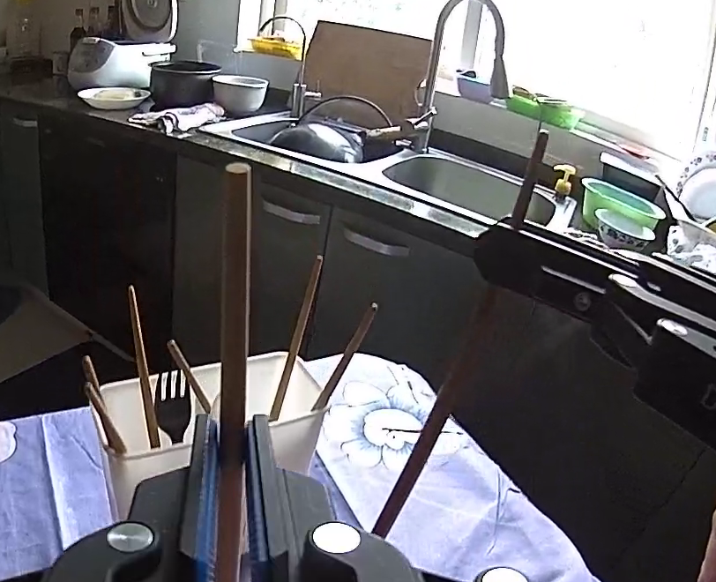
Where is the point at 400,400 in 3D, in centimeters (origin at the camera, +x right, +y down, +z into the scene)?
(5.0, 12.2, 60.2)

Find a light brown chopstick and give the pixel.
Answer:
[234, 270]

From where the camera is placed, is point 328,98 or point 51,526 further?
point 328,98

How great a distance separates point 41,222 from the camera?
4.953ft

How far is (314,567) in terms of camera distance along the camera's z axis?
0.248 feet

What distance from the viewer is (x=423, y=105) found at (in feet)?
4.107

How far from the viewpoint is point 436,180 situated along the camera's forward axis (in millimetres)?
1295

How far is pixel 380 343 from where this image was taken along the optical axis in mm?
1043

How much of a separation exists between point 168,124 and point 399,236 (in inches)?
23.23

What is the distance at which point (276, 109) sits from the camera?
1457 mm

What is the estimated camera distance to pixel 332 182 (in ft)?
3.203

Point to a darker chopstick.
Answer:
(436, 429)

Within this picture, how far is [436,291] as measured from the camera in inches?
37.14

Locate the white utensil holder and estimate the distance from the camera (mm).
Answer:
(145, 455), 267 mm

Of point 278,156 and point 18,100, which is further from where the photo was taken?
point 18,100

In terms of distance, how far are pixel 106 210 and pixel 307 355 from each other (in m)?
0.687

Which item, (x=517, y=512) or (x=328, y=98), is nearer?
(x=517, y=512)

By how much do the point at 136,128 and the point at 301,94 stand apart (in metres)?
0.478

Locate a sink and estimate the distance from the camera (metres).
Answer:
[462, 182], 1.271 metres

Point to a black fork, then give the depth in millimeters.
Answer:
[174, 406], 332 millimeters

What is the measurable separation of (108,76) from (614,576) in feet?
5.915

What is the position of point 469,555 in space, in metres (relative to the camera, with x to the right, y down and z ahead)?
(0.109, 0.227, 0.434)
